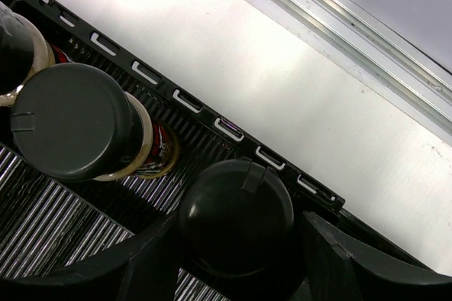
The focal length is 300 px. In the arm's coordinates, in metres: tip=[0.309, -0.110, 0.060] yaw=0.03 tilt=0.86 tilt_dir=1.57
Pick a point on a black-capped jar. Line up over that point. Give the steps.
Black-capped jar: at (80, 129)
Where the gripper would land: (241, 218)
Error right in the picture: about -0.054 m
Error up in the picture: about 0.037 m
Picture right, in the arm's axes = (cos(yaw), sin(yaw)) = (cos(0.03), sin(0.03)) = (1.000, 0.030)
Picture up, in the arm's axes = (-sin(yaw), cos(yaw)) = (-0.030, 1.000)
Move = error right * picture right + error up * picture up = -0.054 * (1.000, 0.030) + 0.037 * (-0.030, 1.000) = (-0.055, 0.035) m
Target = tip + move = (0.309, -0.110) + (-0.055, 0.035) = (0.254, -0.075) m
Distance to move = sqrt((-0.055)^2 + 0.035^2) = 0.065 m
Lined up already (within 0.02 m)? 0.065 >= 0.02, so no
